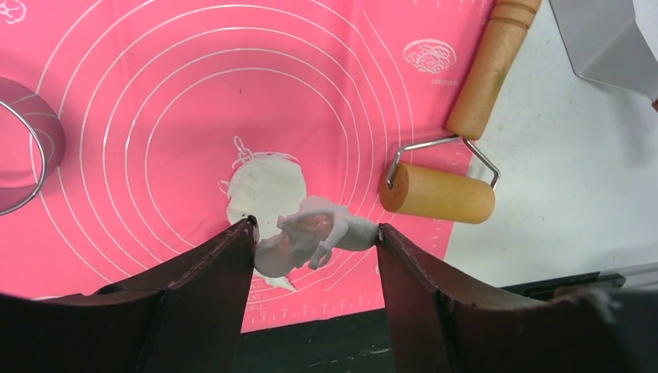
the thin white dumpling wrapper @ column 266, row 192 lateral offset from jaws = left 0.04 m
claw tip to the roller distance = 0.13 m
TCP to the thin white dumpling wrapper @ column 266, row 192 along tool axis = 0.07 m
